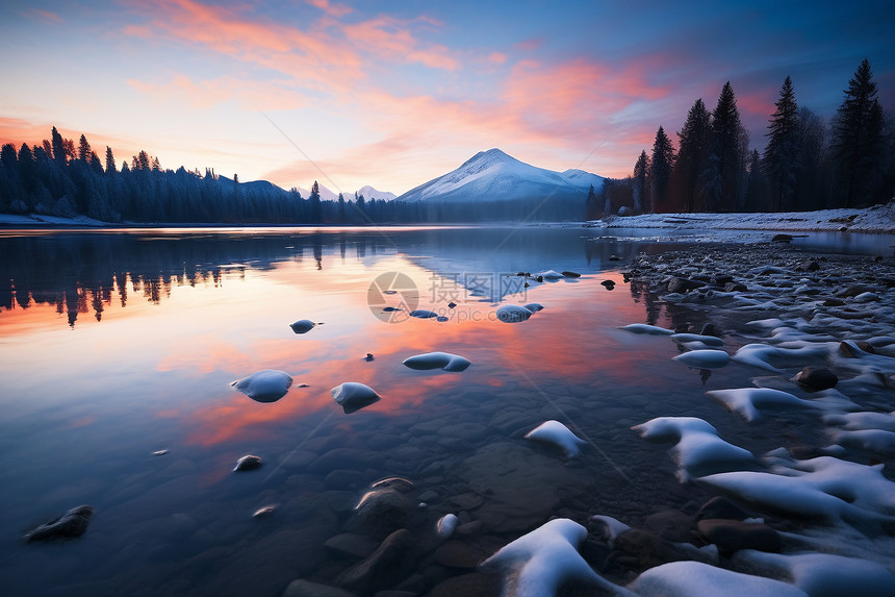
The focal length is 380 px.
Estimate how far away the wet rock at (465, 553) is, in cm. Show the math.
Edge pixels: (434, 551), (486, 558)
Real span ≈ 30.9 cm
Apparent span = √((486 - 434)² + (558 - 551)²) = 52 px
Distance from the camera = focal length × real span / apparent span = 380 × 30.9 / 52 = 225.8 cm
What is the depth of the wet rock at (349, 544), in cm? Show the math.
Edge pixels: (326, 540), (373, 550)
Real span ≈ 29.5 cm
Apparent span = √((373 - 326)² + (550 - 540)²) = 48 px
Distance from the camera = focal length × real span / apparent span = 380 × 29.5 / 48 = 233.5 cm
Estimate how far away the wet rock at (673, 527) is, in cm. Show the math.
Edge pixels: (643, 522), (697, 536)
Real span ≈ 35.5 cm
Apparent span = √((697 - 643)² + (536 - 522)²) = 56 px
Distance from the camera = focal length × real span / apparent span = 380 × 35.5 / 56 = 240.9 cm
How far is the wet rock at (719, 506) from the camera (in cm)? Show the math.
Edge pixels: (697, 515), (749, 516)
Real span ≈ 33.9 cm
Apparent span = √((749 - 697)² + (516 - 515)²) = 52 px
Distance from the camera = focal length × real span / apparent span = 380 × 33.9 / 52 = 247.7 cm
